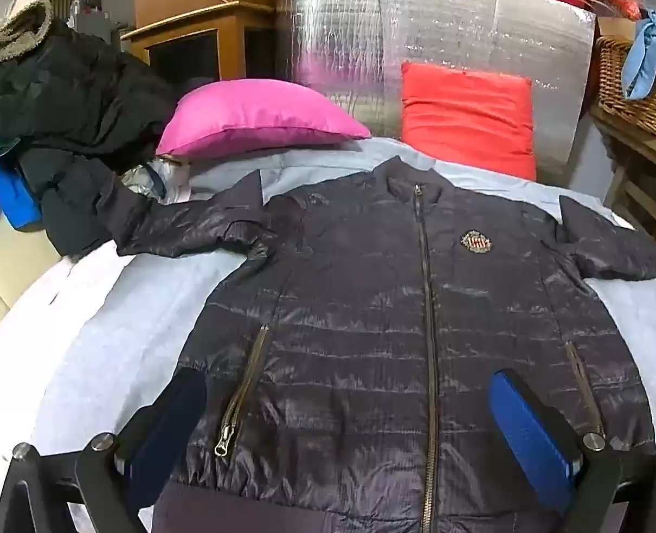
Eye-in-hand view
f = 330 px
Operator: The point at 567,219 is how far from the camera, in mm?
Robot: Roughly 431 millimetres
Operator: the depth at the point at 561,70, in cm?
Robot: Roughly 69.6 centimetres
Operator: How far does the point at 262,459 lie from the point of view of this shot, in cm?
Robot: Roughly 22.2 centimetres
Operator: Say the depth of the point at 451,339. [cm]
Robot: Roughly 31.3 centimetres
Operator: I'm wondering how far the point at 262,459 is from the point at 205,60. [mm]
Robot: Roughly 986 millimetres
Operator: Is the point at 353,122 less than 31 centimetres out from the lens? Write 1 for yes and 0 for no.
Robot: 0
